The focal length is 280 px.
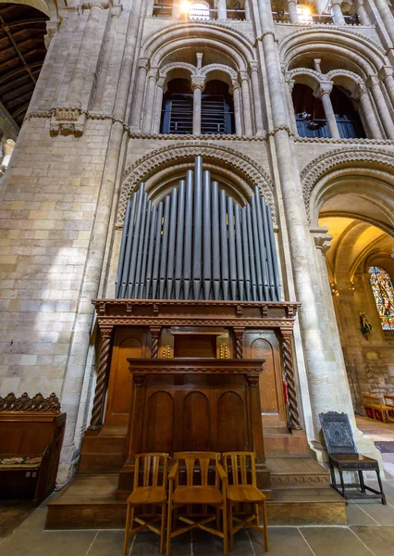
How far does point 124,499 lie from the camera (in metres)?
3.14

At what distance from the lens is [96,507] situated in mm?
3055

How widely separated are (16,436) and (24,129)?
6.74 metres

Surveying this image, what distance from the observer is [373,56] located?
9.39 m

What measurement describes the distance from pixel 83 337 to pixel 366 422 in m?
9.88

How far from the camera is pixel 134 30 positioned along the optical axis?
895 cm

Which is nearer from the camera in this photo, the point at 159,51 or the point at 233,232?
the point at 233,232

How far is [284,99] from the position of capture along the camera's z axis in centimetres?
805

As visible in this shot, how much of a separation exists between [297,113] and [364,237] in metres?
6.57

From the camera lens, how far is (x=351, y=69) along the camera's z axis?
9773 mm

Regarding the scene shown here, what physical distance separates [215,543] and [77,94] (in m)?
9.15

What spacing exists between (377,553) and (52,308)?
542cm

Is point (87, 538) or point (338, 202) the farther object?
point (338, 202)

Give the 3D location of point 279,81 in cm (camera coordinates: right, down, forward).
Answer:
(240, -571, 803)

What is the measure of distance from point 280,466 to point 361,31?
13949 millimetres

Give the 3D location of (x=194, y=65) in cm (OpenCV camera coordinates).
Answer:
(-8, -761, 991)

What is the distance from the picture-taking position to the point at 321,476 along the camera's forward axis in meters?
3.62

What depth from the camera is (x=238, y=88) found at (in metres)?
8.99

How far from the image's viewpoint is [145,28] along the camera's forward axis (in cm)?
953

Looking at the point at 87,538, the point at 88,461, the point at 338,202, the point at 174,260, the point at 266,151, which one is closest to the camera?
the point at 87,538

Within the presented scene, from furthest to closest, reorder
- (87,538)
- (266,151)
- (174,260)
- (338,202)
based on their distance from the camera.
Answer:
1. (338,202)
2. (266,151)
3. (174,260)
4. (87,538)

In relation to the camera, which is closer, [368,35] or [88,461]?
[88,461]

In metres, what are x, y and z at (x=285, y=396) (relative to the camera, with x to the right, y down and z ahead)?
(1.57, 2.10, 4.91)
